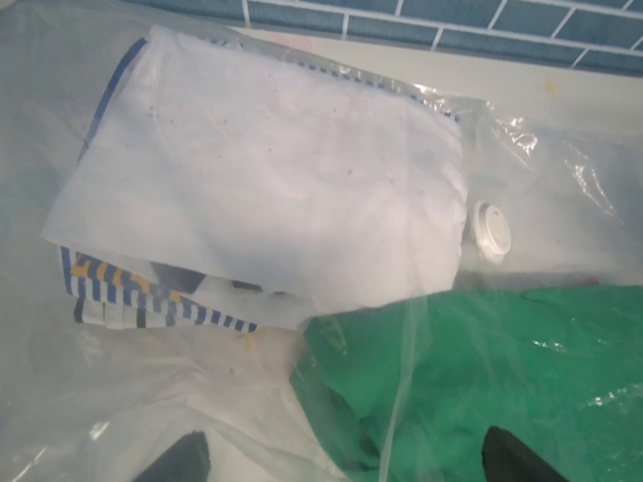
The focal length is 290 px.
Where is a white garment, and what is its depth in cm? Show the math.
Position in the image: (276, 176)
Endpoints: (97, 132), (461, 232)
Apparent span = √((461 − 97)² + (232 − 132)²) = 377 px
Physical span ≈ 25.0 cm
Depth = focal length × physical span / apparent span = 290 × 25.0 / 377 = 19.2 cm
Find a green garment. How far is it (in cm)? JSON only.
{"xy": [553, 365], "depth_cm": 22.6}
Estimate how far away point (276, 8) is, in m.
0.325
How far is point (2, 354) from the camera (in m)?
0.207
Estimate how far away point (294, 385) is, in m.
0.230
